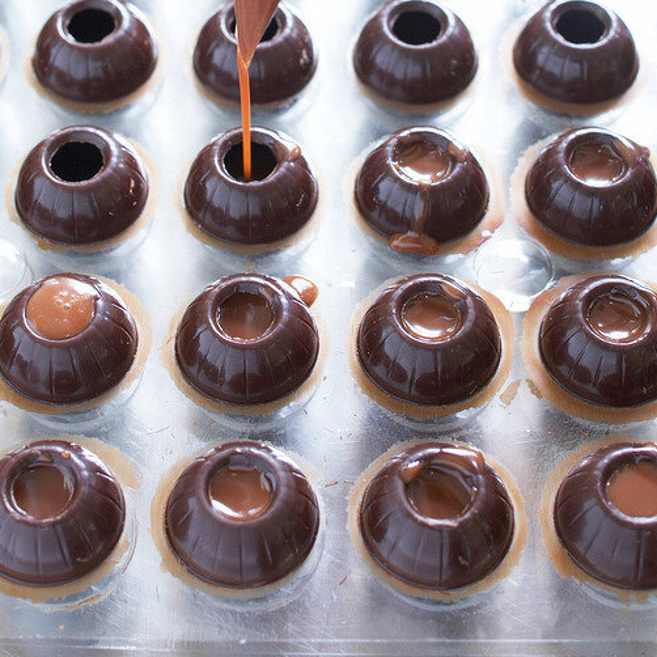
- the hollow chocolate shell located at [241, 516] measured width (millimetres): 26
